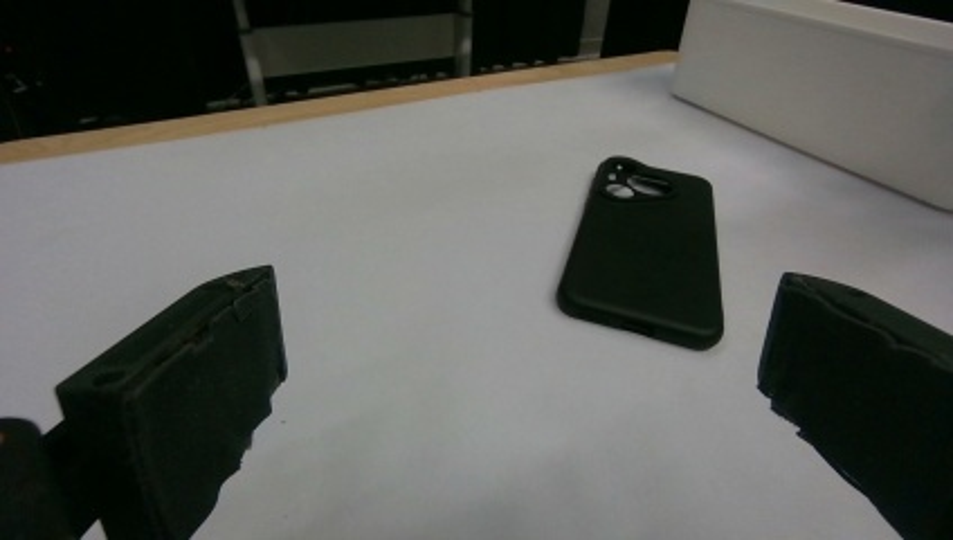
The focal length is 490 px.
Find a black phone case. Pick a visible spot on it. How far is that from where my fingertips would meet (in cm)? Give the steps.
Where the fingertips would meet: pixel (517, 302), depth ~ 11.4 cm
Black phone case: pixel (639, 286), depth ~ 24.0 cm
Ahead = object depth - fingertip depth = 24.0 - 11.4 = 12.6 cm
Right of the fingertips ~ 7.1 cm
Down from the fingertips ~ 0.1 cm
Total distance = sqrt(ahead**2 + right**2 + down**2) = sqrt(12.6**2 + 7.1**2 + 0.1**2) = 14.5 cm
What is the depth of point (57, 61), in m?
1.495
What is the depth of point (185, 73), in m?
1.420
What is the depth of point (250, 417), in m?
0.079
